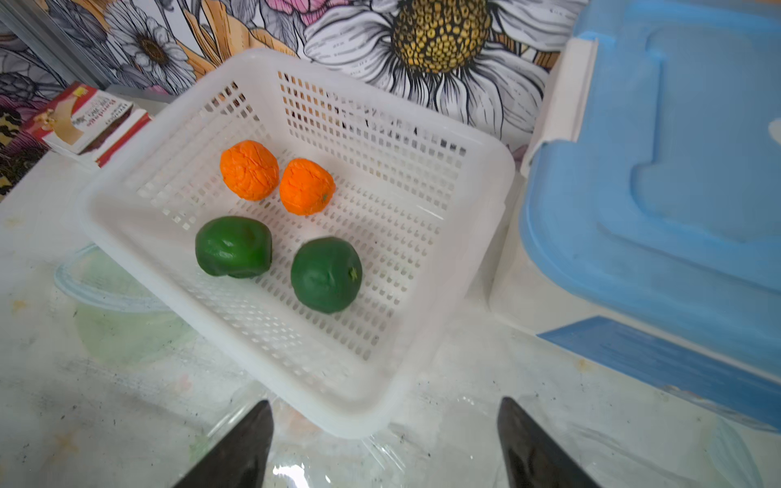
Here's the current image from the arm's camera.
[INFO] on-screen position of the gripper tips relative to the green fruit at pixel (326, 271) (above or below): below
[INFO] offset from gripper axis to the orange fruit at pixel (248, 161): left: 16.5 centimetres and up: 3.4 centimetres
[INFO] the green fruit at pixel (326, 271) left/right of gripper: left
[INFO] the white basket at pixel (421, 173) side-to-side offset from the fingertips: right: 4.2 centimetres
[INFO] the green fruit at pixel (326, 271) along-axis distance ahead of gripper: 15.6 centimetres
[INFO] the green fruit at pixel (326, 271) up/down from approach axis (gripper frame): down: 3.9 centimetres
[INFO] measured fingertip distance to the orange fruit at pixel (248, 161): 32.3 centimetres
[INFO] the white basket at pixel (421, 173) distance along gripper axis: 26.7 centimetres
